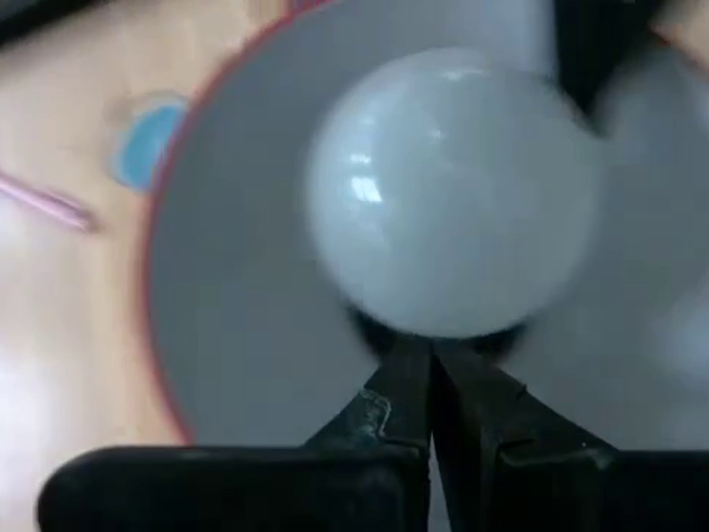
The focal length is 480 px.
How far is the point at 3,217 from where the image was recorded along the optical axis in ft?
0.972

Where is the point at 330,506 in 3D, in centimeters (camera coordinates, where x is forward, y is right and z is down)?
(3.5, -0.2, 1.7)

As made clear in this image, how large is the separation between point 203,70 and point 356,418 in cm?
26.8

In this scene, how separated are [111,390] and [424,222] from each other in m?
0.208

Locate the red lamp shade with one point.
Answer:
[232,316]

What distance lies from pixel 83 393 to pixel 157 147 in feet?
0.428

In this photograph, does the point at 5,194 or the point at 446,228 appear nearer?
the point at 446,228

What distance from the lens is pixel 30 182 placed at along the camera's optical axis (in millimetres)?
297

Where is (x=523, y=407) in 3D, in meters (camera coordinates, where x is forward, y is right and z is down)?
(0.066, 0.024, 0.020)

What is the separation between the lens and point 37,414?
25.6 cm

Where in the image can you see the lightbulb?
(449,189)

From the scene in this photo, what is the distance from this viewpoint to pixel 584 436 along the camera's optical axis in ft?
0.192

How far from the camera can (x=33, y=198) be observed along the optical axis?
11.30 inches

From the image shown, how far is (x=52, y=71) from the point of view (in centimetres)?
31.5

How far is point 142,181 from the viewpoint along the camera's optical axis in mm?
228

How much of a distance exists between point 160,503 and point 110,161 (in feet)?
0.947

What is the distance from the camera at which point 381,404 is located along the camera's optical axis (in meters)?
0.069

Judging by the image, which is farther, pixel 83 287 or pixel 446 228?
pixel 83 287

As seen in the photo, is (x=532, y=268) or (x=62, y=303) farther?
(x=62, y=303)
